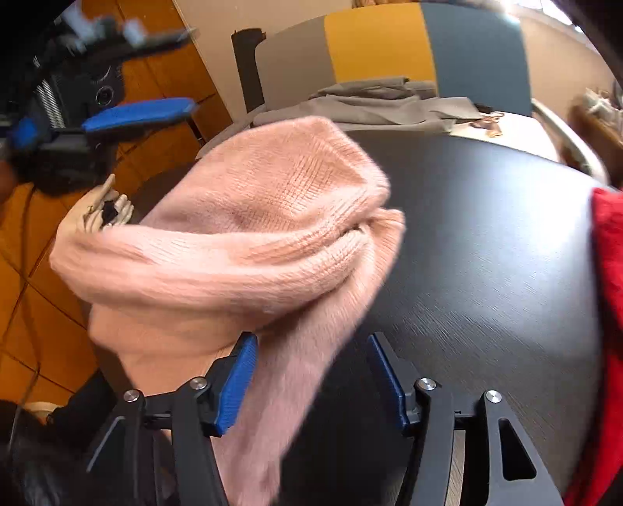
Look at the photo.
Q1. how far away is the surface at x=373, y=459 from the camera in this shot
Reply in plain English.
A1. Measured from the camera, the surface at x=373, y=459 is 132 mm away.

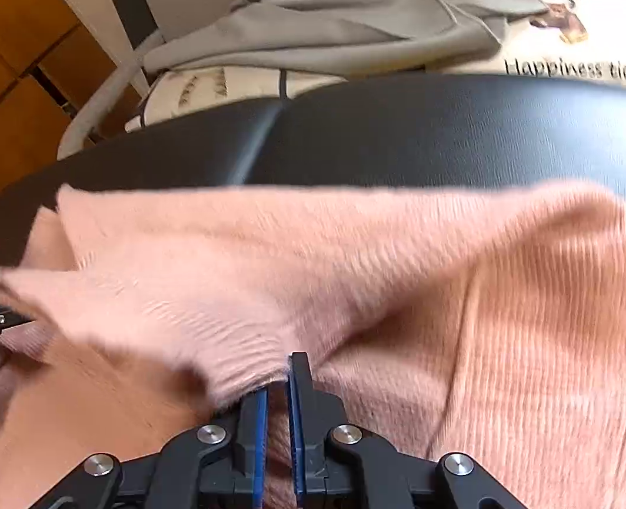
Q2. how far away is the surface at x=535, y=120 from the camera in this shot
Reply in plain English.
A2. Measured from the camera, the surface at x=535, y=120 is 197 mm away.

